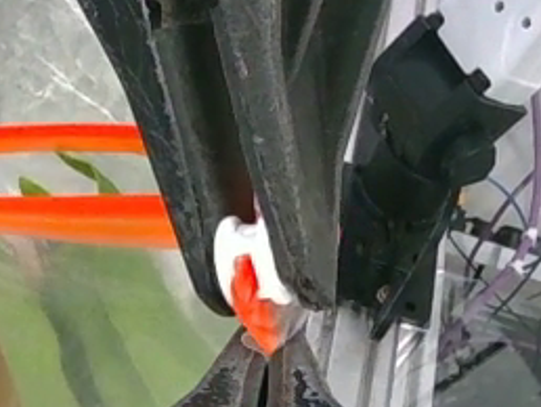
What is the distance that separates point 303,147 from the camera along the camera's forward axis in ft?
0.440

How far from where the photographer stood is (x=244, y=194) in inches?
5.54

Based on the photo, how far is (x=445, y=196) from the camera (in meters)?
0.524

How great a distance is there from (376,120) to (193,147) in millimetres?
388

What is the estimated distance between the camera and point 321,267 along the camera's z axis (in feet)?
0.447

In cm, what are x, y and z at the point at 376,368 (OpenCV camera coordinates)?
(6.7, 10.4, 51.5)

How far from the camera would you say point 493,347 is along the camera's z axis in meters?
1.029

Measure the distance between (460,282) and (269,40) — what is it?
51.8cm

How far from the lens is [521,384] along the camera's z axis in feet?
3.221

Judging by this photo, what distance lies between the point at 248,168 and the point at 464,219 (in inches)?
20.69

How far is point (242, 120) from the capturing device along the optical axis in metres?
0.127

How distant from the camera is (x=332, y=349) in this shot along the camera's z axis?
51.7cm

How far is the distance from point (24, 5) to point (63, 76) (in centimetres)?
7.2

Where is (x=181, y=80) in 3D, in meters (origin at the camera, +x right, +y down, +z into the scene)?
(-0.014, -0.019, 0.130)

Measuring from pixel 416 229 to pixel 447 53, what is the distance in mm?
131

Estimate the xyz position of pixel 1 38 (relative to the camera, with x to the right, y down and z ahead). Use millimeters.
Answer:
(-190, -116, 594)

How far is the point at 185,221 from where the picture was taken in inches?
5.52
